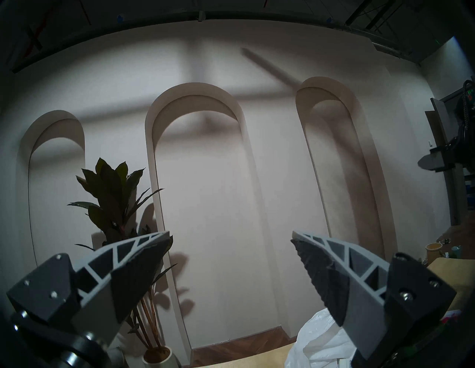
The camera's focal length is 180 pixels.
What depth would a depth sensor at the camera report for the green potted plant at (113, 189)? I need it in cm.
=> Approx. 95.9 cm.
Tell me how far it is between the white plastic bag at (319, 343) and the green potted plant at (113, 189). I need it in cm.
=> Approx. 111.5 cm.
